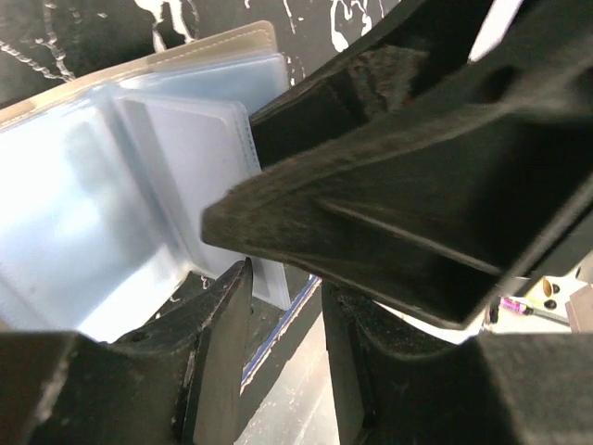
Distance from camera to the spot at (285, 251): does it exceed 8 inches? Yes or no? No.
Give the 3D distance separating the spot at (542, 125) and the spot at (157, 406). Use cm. 9.2 centimeters.
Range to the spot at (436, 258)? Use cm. 10.5 centimeters.
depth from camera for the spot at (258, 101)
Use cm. 13.8 centimeters.
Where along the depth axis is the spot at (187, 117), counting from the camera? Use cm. 11.5 centimeters.
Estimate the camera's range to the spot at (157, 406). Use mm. 56 millimeters.
